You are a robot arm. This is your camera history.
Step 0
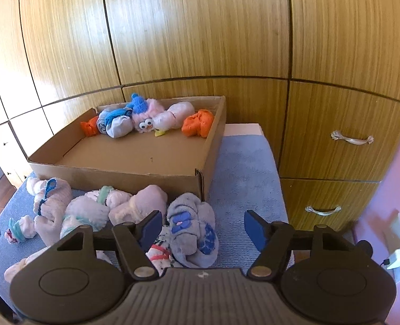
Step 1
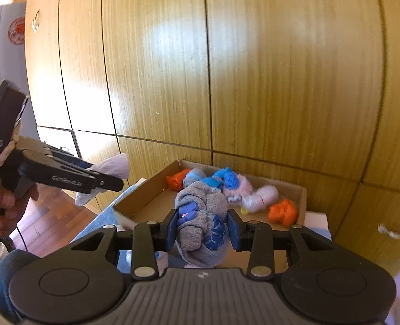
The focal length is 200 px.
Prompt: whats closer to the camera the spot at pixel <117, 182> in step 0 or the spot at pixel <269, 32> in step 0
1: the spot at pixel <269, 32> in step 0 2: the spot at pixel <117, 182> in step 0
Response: 2

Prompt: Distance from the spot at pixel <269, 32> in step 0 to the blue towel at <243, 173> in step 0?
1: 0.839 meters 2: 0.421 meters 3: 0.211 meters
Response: 3

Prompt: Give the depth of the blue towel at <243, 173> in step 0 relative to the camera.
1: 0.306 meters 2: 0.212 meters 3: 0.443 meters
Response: 2

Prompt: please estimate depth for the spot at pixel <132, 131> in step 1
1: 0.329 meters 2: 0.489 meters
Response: 2

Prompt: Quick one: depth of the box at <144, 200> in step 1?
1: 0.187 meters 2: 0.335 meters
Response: 2

